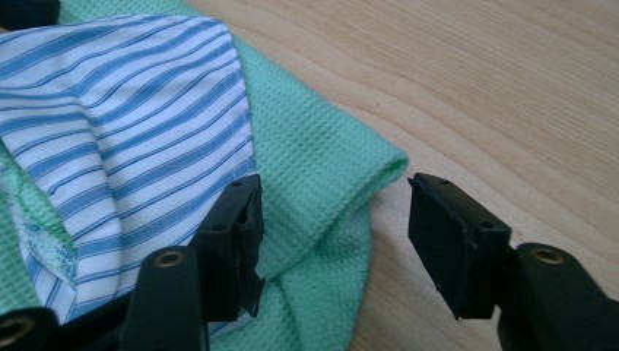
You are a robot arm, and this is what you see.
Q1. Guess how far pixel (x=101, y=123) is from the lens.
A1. About 11.1 centimetres from the camera.

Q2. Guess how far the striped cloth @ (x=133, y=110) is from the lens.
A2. About 11.3 centimetres from the camera.

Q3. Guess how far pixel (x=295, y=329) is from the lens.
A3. About 8.3 centimetres from the camera.

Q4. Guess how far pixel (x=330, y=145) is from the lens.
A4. About 9.9 centimetres from the camera.

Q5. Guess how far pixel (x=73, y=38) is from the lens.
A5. About 12.1 centimetres from the camera.

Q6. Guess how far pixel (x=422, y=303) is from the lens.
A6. About 11.1 centimetres from the camera.

